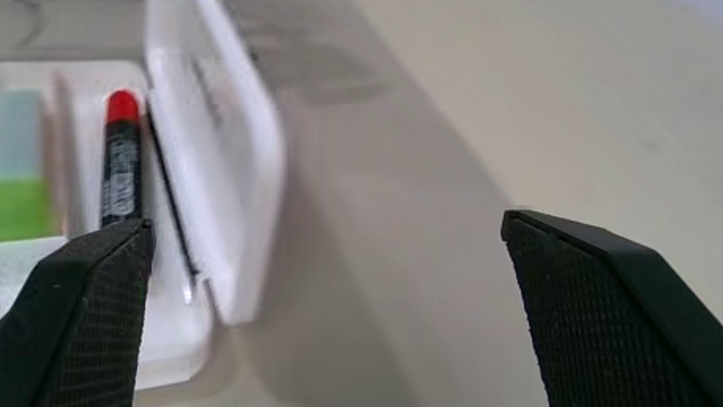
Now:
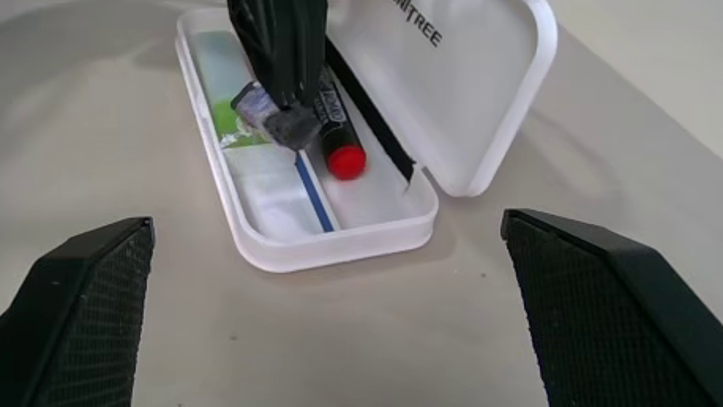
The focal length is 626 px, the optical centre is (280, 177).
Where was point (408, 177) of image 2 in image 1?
[192, 290]
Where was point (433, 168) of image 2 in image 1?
[214, 281]
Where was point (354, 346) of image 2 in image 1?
out of view
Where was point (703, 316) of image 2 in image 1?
on the gripper
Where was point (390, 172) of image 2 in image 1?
[180, 282]
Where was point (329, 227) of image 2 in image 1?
hidden
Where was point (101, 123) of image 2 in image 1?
out of view
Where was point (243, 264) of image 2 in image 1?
out of view
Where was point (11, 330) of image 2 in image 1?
on the gripper
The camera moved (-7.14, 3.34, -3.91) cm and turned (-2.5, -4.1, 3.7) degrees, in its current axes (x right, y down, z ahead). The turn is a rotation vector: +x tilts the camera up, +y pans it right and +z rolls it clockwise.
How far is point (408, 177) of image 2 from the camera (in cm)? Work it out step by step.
Same point in image 1: (192, 290)
Lens distortion: small
Without the rotation = (192, 290) rotated by (2.5, 4.1, -3.7) degrees = (244, 265)
Parallax in x = 244 − 408 = -164 px
Pixels from centre = 244 − 280 = -36 px
Depth = (focal length × move right − pixels from centre × move ahead) ÷ parallax = (626 × (-7.14) − (-36) × (-3.91)) ÷ (-164) = (-4469.64 − 140.76) ÷ (-164) = -4610.4 ÷ (-164) = 28.1 cm
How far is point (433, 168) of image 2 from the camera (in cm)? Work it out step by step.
Same point in image 1: (214, 281)
Lens distortion: small
Without the rotation = (214, 281) rotated by (2.5, 4.1, -3.7) degrees = (265, 255)
Parallax in x = 265 − 433 = -168 px
Pixels from centre = 265 − 280 = -15 px
Depth = (focal length × move right − pixels from centre × move ahead) ÷ parallax = (626 × (-7.14) − (-15) × (-3.91)) ÷ (-168) = (-4469.64 − 58.65) ÷ (-168) = -4528.29 ÷ (-168) = 27.0 cm
